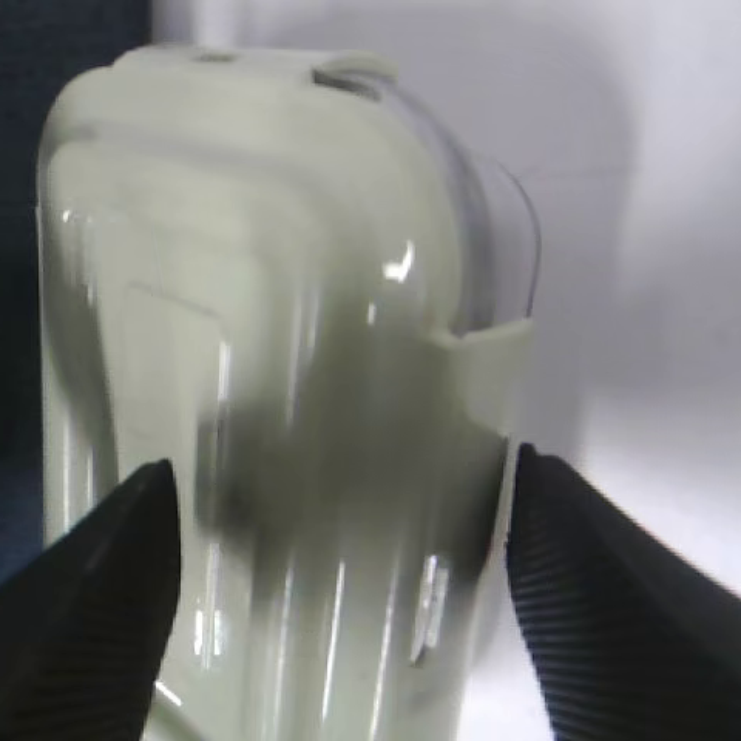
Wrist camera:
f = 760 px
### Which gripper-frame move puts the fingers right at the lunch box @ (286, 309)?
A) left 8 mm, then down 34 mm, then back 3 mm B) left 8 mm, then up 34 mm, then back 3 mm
B

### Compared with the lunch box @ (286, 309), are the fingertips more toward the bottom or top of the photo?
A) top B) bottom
B

